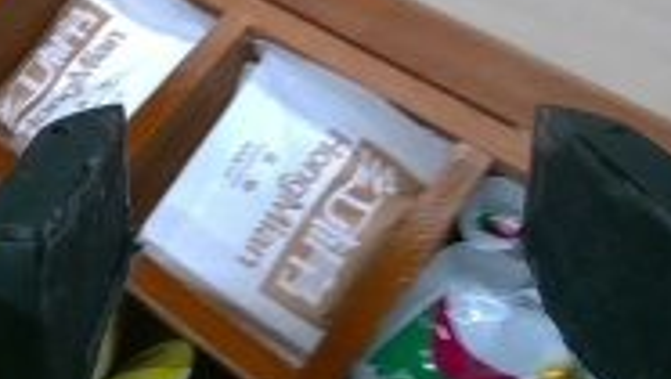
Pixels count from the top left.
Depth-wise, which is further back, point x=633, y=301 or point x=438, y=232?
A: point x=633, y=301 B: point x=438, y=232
B
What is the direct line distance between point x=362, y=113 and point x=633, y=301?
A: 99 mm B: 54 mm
A
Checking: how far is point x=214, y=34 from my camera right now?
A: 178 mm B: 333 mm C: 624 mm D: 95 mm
A
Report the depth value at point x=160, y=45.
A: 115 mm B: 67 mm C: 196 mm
C
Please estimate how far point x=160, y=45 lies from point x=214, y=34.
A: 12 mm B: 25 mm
B
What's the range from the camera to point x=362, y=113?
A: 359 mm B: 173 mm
B
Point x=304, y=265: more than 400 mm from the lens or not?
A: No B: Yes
A
